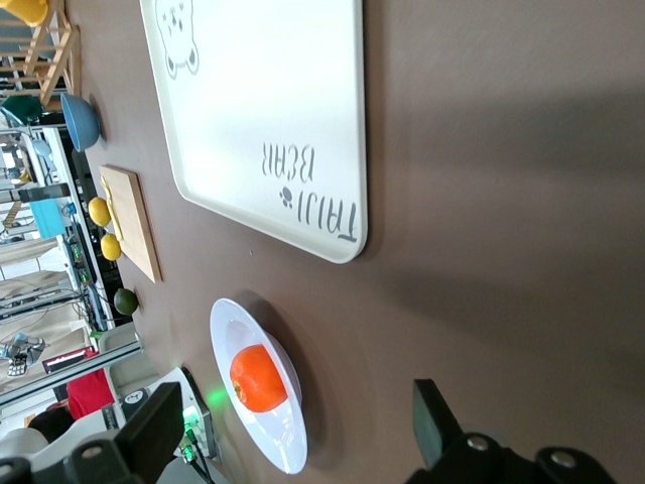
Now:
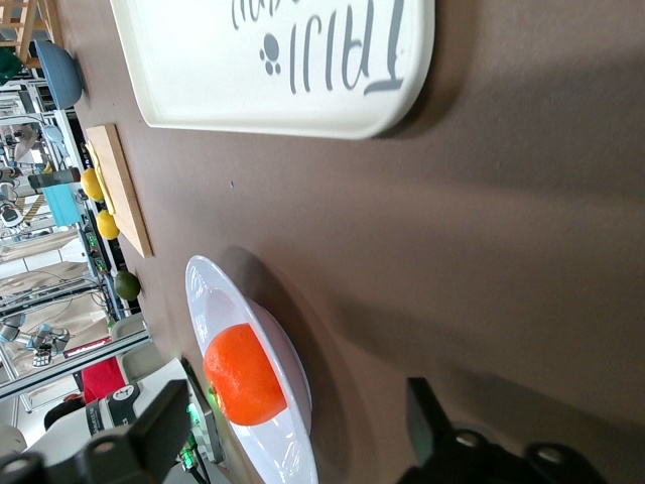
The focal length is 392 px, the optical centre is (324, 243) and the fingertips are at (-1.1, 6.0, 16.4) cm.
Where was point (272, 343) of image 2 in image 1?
[280, 358]
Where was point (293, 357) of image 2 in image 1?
[291, 368]
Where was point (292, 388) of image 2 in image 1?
[293, 387]
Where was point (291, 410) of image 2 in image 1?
[291, 401]
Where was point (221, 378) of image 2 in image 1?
[245, 381]
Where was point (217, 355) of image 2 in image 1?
[241, 365]
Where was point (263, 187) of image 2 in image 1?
[275, 261]
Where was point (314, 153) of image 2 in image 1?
[311, 257]
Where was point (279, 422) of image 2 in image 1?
[277, 413]
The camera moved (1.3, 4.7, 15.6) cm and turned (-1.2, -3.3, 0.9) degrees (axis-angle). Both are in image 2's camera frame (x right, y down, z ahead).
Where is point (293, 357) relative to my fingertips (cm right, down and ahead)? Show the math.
Match in image 1: (291, 368)
Lens distortion: small
With the camera's turn undone = (291, 368) rotated by (1.2, 3.3, -0.9) degrees = (316, 359)
Shift in x = 316 − 293 = 23 px
Pixels from centre = 316 − 324 = -8 px
Depth = (focal length × move right − pixels from centre × move ahead) / shift = (392 × 1.3 − (-8) × 15.6) / 23 = (509.6 − (-124.8)) / 23 = 634.4 / 23 = 27.6 cm
Right of the camera = (x − centre x) × depth / focal length = (293 − 324) × 27.6 / 392 = -2.2 cm
Down from the camera = (y − centre y) × depth / focal length = (357 − 243) × 27.6 / 392 = 8.0 cm
Offset = (right, down, depth) − fingertips = (-2.2, 8.0, 27.6) − (-1.1, 6.0, 16.4) = (-1.1, 2.0, 11.2) cm
Is that point where the fingertips would close? no
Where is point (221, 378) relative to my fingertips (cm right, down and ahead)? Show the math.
Match in image 1: (245, 381)
Lens distortion: small
With the camera's turn undone = (245, 381) rotated by (1.2, 3.3, -0.9) degrees = (271, 372)
Shift in x = 271 − 221 = 50 px
Pixels from centre = 271 − 324 = -53 px
Depth = (focal length × move right − pixels from centre × move ahead) / shift = (392 × 1.3 − (-53) × 15.6) / 50 = (509.6 − (-826.8)) / 50 = 1336.4 / 50 = 26.7 cm
Right of the camera = (x − centre x) × depth / focal length = (221 − 324) × 26.7 / 392 = -7.0 cm
Down from the camera = (y − centre y) × depth / focal length = (378 − 243) × 26.7 / 392 = 9.2 cm
Offset = (right, down, depth) − fingertips = (-7.0, 9.2, 26.7) − (-1.1, 6.0, 16.4) = (-5.9, 3.2, 10.3) cm
Is that point where the fingertips would close? no
